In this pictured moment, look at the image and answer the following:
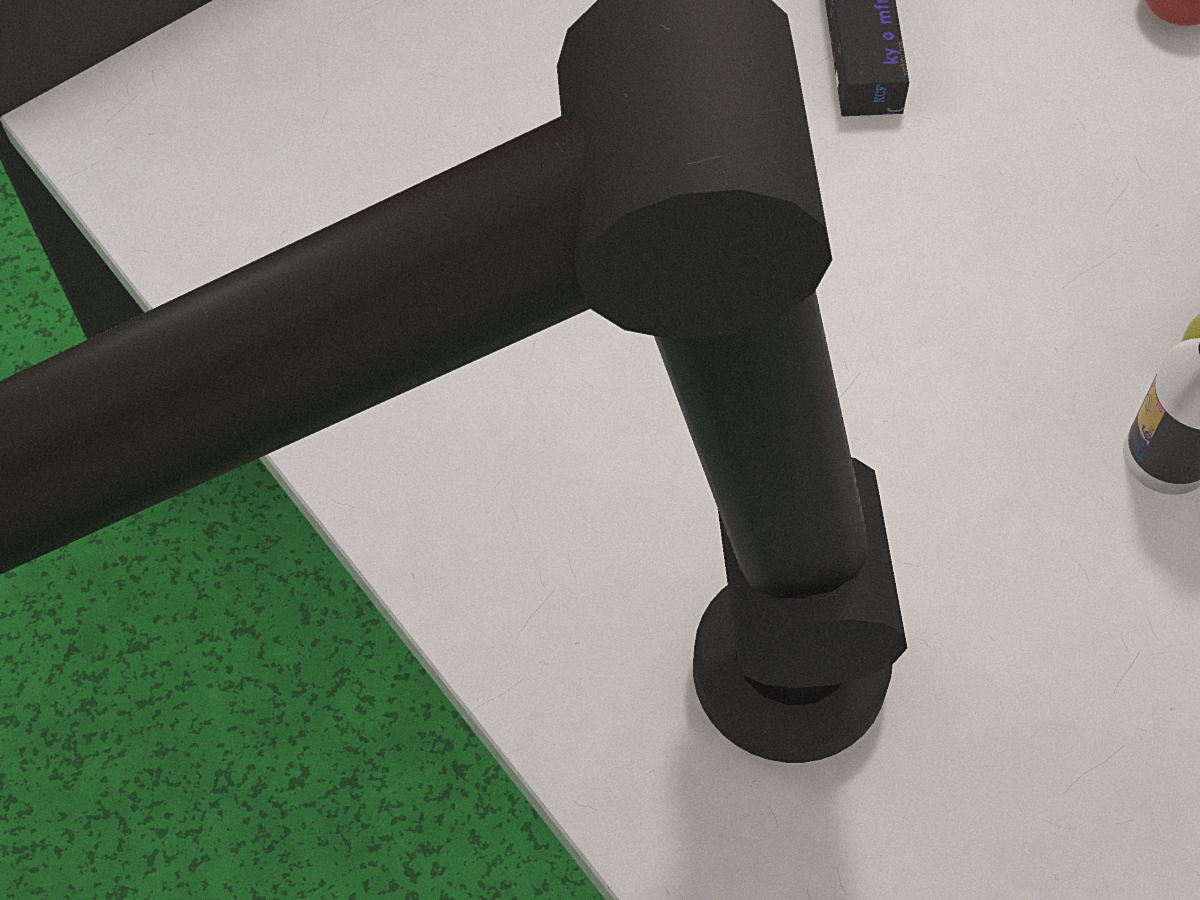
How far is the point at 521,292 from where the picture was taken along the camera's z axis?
26.33 inches

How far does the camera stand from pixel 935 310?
4.196ft

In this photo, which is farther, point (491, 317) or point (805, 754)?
point (805, 754)

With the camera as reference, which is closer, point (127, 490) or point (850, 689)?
point (127, 490)

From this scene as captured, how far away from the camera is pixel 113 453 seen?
695 millimetres

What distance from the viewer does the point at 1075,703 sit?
3.714ft

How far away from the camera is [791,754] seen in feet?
3.604

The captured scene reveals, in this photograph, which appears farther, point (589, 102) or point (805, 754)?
point (805, 754)

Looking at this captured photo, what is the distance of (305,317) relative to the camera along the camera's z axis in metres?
0.676

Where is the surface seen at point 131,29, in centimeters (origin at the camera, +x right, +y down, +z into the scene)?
(-36.5, -32.8, 140.1)

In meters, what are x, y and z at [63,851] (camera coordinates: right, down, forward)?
(-0.511, 0.382, 1.711)

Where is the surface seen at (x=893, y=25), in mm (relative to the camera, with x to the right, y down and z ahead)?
(222, -322, 1362)

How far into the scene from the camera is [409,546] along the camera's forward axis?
1193 millimetres

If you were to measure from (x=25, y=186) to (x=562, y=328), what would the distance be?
0.486 m

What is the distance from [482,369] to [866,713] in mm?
366

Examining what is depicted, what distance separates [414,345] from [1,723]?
1254mm

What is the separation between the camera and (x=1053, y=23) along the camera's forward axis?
4.624 feet

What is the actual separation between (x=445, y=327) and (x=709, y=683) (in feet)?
1.597

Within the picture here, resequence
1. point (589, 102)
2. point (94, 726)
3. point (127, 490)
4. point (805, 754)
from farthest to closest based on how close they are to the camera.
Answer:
point (94, 726), point (805, 754), point (127, 490), point (589, 102)

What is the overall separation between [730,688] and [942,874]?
0.550 feet

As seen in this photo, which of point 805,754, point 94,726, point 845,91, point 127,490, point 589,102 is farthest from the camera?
point 94,726

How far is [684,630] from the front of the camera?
116.1 cm

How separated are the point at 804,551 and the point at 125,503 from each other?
35.4 cm
